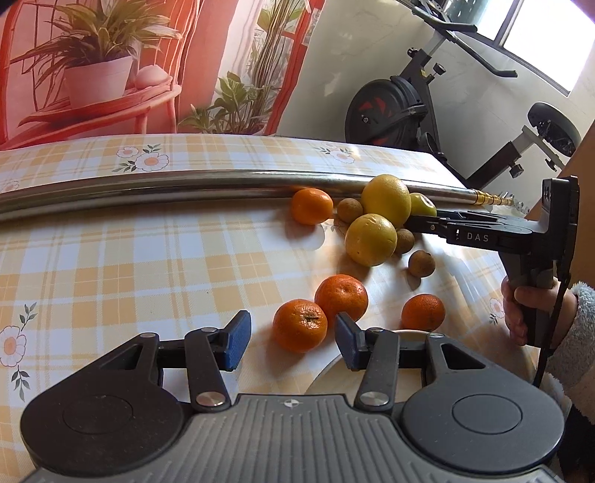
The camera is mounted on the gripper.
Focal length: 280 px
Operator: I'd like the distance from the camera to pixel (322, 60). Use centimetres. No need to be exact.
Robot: 112 centimetres
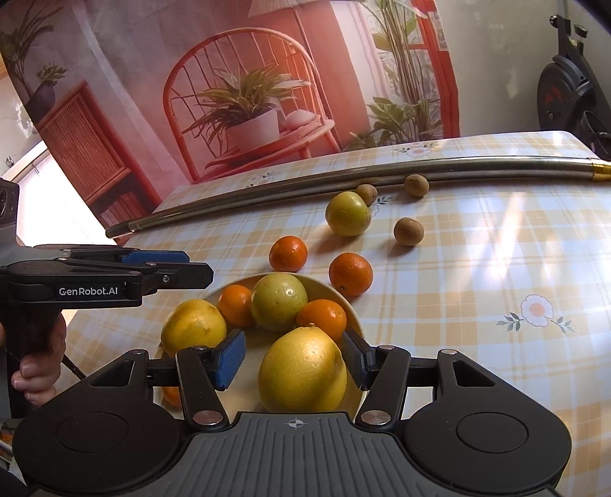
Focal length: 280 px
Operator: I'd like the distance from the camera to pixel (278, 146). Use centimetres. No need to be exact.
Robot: 71 centimetres
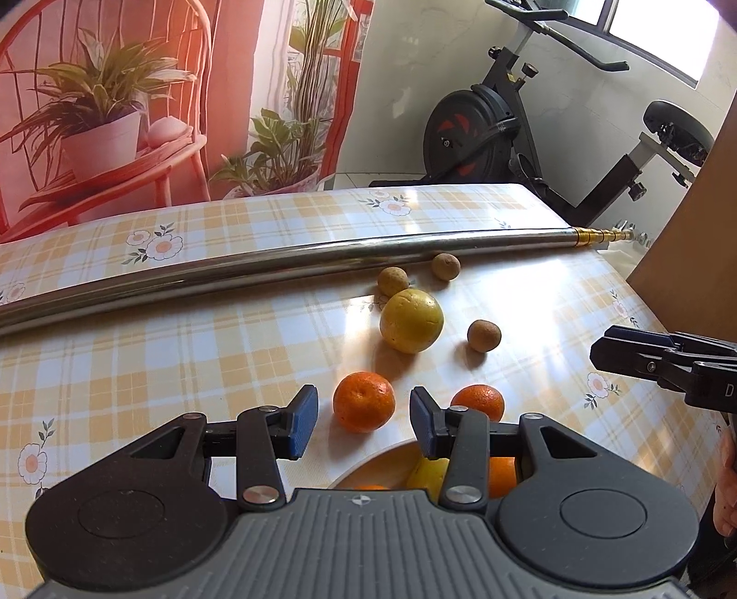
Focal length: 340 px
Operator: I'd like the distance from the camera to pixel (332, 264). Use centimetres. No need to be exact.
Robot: 29 centimetres
